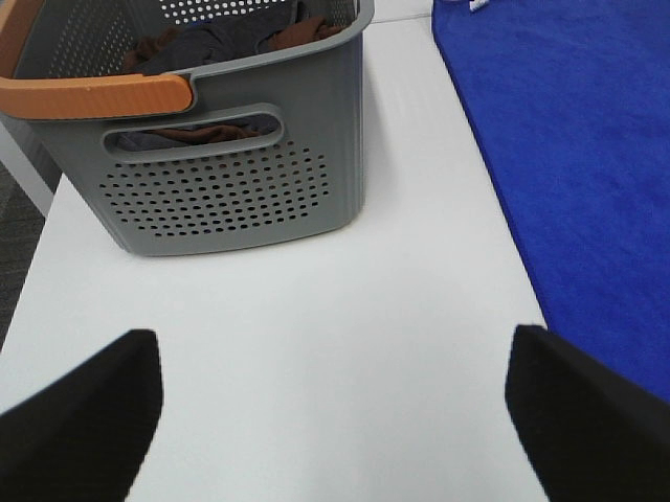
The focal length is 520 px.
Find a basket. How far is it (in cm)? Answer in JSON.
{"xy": [287, 183], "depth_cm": 40.4}
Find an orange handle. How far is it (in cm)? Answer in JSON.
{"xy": [124, 94], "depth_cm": 30.8}
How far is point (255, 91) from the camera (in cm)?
32.6
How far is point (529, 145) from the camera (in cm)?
51.7
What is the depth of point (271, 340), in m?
0.403
